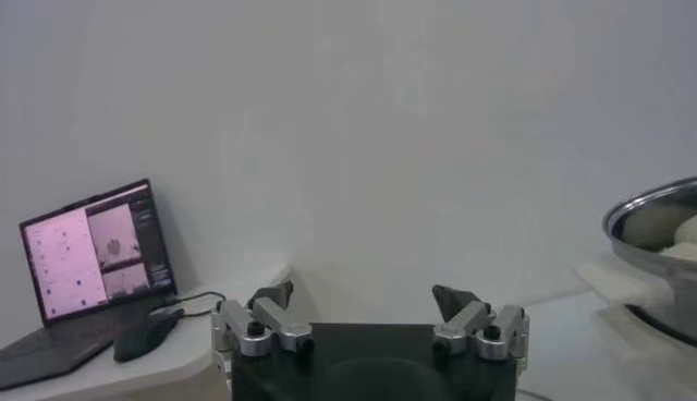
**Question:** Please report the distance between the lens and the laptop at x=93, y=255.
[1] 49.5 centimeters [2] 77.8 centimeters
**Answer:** [2] 77.8 centimeters

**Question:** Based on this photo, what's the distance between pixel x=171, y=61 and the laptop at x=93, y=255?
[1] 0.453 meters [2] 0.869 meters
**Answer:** [1] 0.453 meters

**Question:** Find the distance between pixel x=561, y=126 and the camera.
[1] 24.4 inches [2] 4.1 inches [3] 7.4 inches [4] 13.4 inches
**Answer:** [1] 24.4 inches

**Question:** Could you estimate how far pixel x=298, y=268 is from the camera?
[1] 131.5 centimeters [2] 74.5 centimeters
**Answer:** [2] 74.5 centimeters

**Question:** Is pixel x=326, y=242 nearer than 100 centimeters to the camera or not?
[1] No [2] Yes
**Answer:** [2] Yes

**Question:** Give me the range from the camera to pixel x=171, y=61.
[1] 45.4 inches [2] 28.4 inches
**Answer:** [2] 28.4 inches

